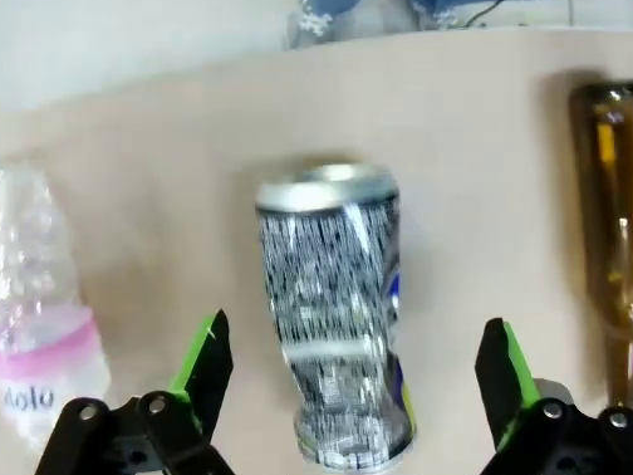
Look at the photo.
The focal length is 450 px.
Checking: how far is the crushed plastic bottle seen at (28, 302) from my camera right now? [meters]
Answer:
about 0.149 m
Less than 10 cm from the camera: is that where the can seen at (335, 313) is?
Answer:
no
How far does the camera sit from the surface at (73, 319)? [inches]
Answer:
about 6.0 in
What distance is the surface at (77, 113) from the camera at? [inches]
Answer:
about 6.3 in
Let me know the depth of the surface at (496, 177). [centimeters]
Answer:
about 19.7 cm
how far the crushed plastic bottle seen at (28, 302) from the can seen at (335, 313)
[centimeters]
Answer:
about 11.7 cm
